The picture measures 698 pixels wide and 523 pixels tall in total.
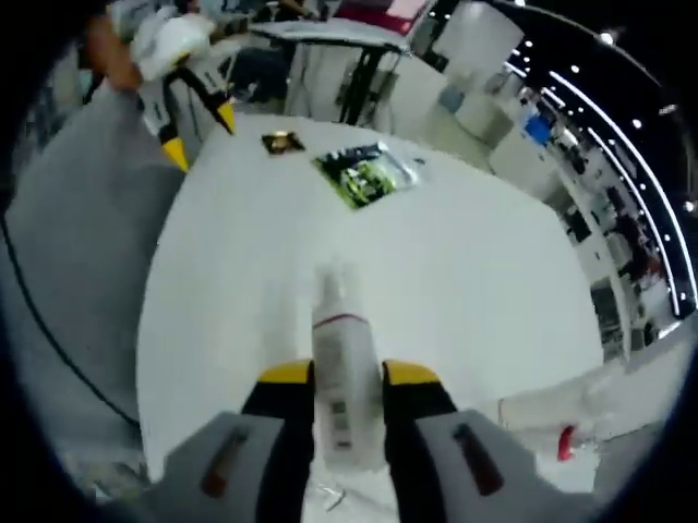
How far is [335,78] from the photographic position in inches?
50.04

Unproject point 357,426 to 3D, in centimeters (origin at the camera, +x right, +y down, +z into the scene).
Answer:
(0.3, 7.2, 7.9)

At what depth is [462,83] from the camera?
8.378ft

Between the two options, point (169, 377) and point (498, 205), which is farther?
point (498, 205)

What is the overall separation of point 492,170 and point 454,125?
0.97 metres

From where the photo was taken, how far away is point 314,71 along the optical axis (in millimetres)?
1184

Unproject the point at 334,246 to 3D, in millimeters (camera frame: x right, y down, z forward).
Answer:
(-17, -15, 256)

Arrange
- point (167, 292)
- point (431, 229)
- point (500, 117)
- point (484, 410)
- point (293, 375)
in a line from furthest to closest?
point (500, 117), point (431, 229), point (484, 410), point (167, 292), point (293, 375)

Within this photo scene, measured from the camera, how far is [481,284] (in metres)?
0.30

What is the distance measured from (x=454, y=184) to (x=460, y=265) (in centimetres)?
19.6

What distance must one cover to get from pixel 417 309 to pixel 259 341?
0.557 ft

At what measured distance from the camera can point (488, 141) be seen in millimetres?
2775

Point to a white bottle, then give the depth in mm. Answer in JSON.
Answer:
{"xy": [340, 371], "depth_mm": 93}

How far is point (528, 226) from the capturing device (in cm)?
45.3

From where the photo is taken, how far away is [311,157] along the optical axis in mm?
320

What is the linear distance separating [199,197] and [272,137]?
0.16 metres

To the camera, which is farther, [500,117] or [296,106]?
[500,117]

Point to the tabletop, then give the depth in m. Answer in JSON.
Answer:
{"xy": [480, 274], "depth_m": 0.306}

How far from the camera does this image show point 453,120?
284.9 cm
